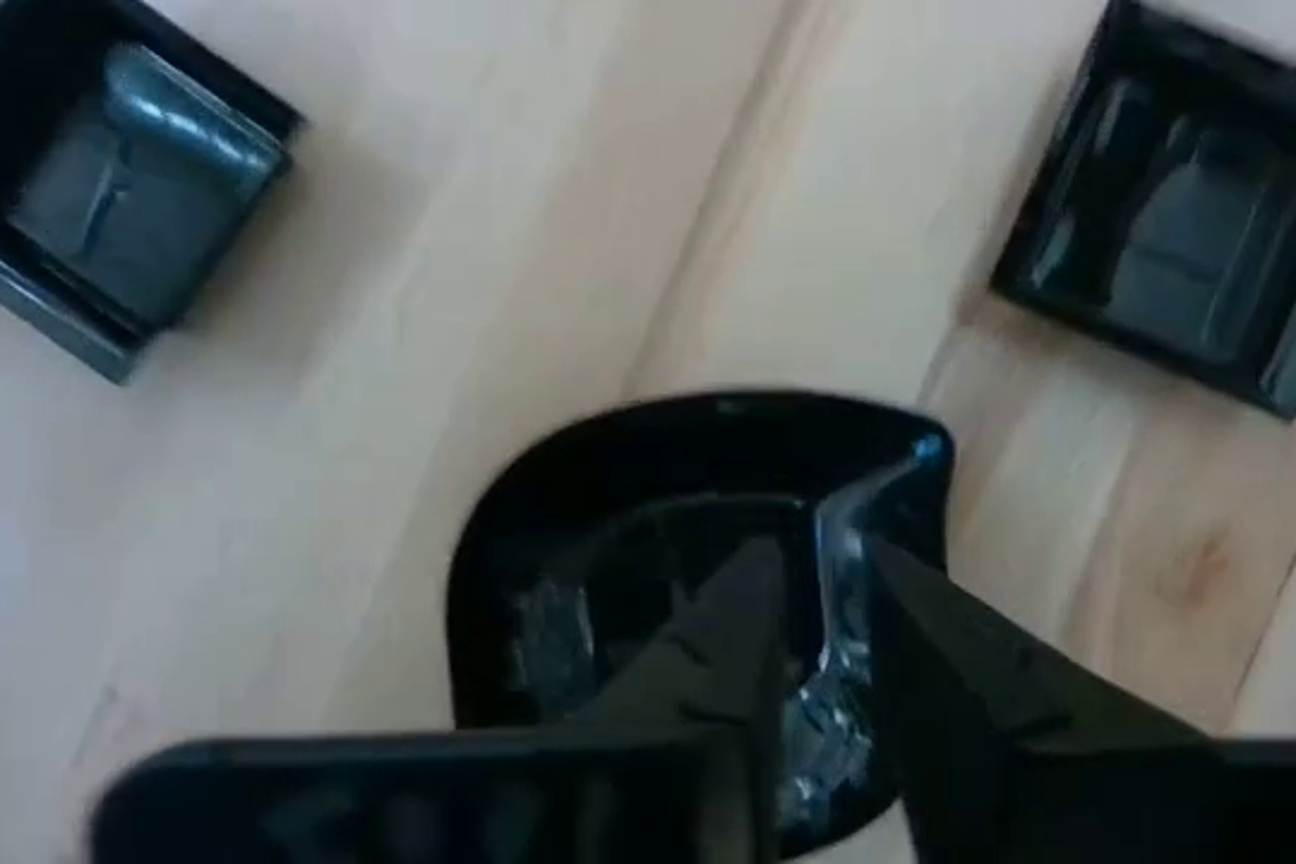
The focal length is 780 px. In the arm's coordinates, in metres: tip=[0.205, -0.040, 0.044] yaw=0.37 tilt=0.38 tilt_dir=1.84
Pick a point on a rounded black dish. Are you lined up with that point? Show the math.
Rounded black dish: at (637, 565)
Going straight down, the gripper lands at: (815, 553)
Offset right in the picture ≈ -0.032 m
Offset up in the picture ≈ -0.002 m
Picture right, in the arm's axes = (cos(yaw), sin(yaw)) = (cos(0.37), sin(0.37)) = (0.932, 0.362)
Picture up, in the arm's axes = (-sin(yaw), cos(yaw)) = (-0.362, 0.932)
Move = offset right * picture right + offset up * picture up = -0.032 * (0.932, 0.362) + (-0.002) * (-0.362, 0.932) = (-0.029, -0.013) m
Target = tip + move = (0.205, -0.040) + (-0.029, -0.013) = (0.176, -0.053) m
Length of the move = sqrt((-0.029)^2 + (-0.013)^2) = 0.032 m
Lined up (within 0.02 m)? 0.032 >= 0.02, so no
